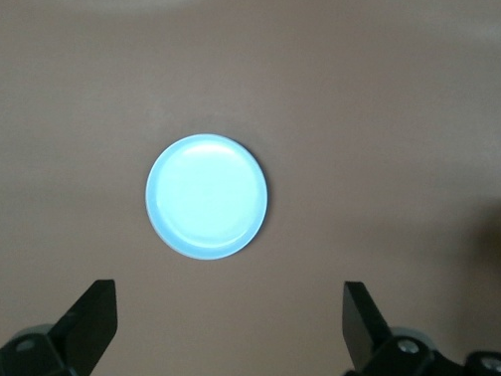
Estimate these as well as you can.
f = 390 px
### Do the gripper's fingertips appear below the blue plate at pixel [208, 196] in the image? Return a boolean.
True

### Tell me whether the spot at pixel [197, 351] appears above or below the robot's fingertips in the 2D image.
Below

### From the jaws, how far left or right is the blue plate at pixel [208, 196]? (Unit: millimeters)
left: 59

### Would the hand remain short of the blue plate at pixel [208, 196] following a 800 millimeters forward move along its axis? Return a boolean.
False

